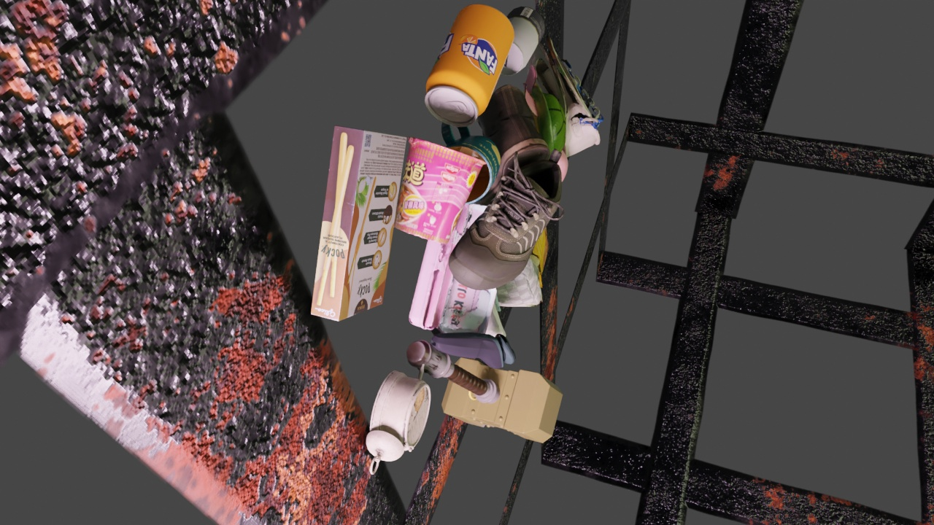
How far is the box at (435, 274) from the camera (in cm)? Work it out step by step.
Edge pixels: (476, 204), (446, 332)
Real size ~ 19.3 cm
Size in pixels = sqrt((476 - 446)**2 + (332 - 204)**2) = 131 px
Focal length ~ 670 px
Distance = focal length * real size / size in pixels = 670 * 19.3 / 131 = 98.7 cm
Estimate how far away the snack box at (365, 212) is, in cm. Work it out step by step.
Edge pixels: (371, 131), (345, 319)
Real size ~ 19.6 cm
Size in pixels = sqrt((371 - 345)**2 + (319 - 131)**2) = 190 px
Distance = focal length * real size / size in pixels = 670 * 19.6 / 190 = 69.1 cm
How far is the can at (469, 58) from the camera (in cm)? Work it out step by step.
Edge pixels: (495, 9), (443, 123)
Real size ~ 15.6 cm
Size in pixels = sqrt((495 - 443)**2 + (123 - 9)**2) = 125 px
Distance = focal length * real size / size in pixels = 670 * 15.6 / 125 = 83.6 cm
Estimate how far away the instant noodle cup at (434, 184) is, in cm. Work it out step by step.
Edge pixels: (447, 147), (418, 237)
Real size ~ 11.3 cm
Size in pixels = sqrt((447 - 418)**2 + (237 - 147)**2) = 95 px
Distance = focal length * real size / size in pixels = 670 * 11.3 / 95 = 79.7 cm
